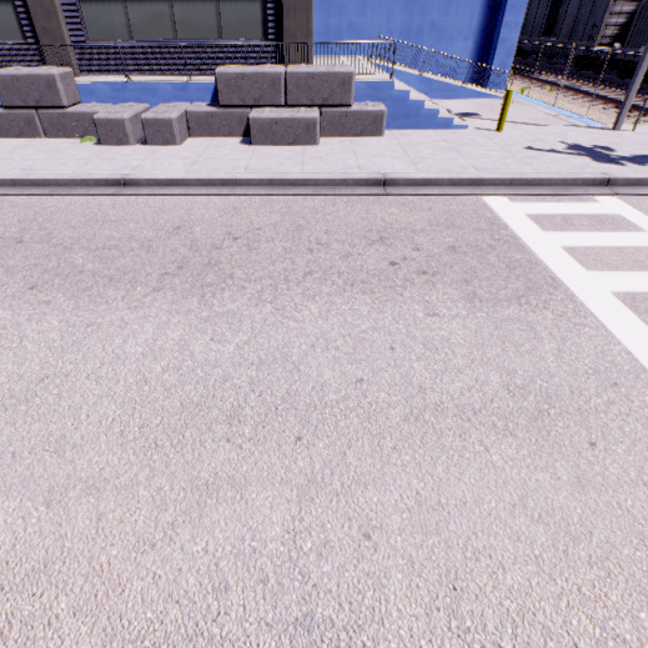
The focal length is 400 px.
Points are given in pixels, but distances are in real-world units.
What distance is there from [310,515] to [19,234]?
7.40 meters

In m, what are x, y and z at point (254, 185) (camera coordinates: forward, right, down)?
(8.94, -1.63, -3.22)

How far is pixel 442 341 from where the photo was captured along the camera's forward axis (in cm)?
501

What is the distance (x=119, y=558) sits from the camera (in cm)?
295

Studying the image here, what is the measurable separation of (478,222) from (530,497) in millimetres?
5601

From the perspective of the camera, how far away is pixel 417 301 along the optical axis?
5657 mm

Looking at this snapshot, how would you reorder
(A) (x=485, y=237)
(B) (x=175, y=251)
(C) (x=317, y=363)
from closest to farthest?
(C) (x=317, y=363) < (B) (x=175, y=251) < (A) (x=485, y=237)

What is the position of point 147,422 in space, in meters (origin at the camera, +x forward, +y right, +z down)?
(3.89, -1.74, 0.96)

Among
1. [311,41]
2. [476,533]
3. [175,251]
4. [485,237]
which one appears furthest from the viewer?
[311,41]

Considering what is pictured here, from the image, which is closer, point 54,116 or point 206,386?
point 206,386

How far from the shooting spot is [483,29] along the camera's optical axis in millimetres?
19301

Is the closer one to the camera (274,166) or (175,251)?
(175,251)

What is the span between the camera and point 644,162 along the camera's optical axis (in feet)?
33.3

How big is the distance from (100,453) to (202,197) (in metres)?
6.40

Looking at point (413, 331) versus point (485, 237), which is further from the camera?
point (485, 237)

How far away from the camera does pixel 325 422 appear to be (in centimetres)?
399

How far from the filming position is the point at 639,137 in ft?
39.9

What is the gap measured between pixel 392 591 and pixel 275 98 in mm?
11934

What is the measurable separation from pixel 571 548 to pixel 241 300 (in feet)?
14.1

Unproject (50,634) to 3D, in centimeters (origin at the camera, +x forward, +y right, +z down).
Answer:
(259, -177, 200)

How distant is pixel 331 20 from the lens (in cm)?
1871

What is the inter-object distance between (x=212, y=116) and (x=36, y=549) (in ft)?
38.1

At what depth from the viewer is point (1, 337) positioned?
4.76 m
